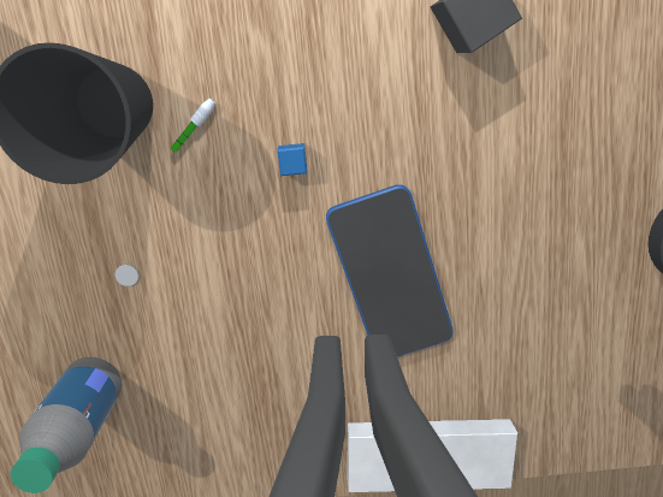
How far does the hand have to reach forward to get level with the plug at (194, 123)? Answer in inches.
10.6 in.
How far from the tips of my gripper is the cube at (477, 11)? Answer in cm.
28.8 cm.
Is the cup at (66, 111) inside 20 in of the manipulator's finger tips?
Yes.
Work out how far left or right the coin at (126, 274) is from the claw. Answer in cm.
Left by 17.9 cm.
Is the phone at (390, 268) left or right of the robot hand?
Right.
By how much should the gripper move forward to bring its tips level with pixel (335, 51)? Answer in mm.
282 mm.
